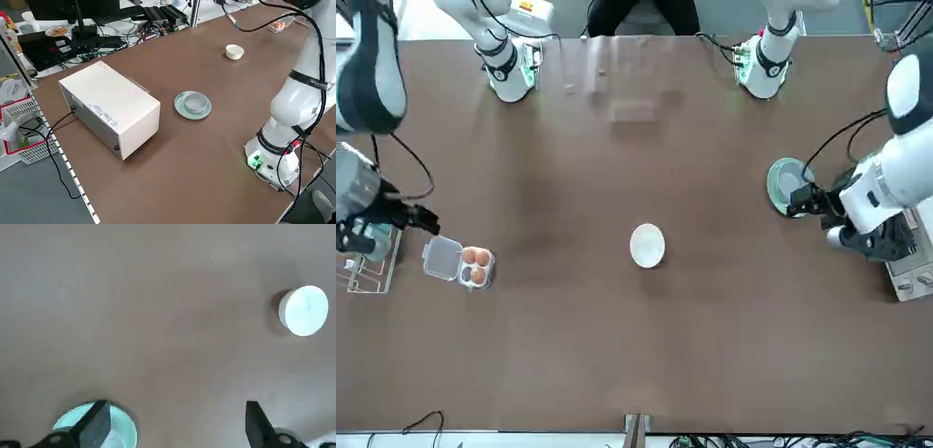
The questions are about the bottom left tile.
(1) Estimate the distance between the camera and the bowl at x=304, y=310. Give it in cm.
Solution: 57.2cm
(2) the bowl at x=304, y=310, width
Give it in cm.
Solution: 11.9cm
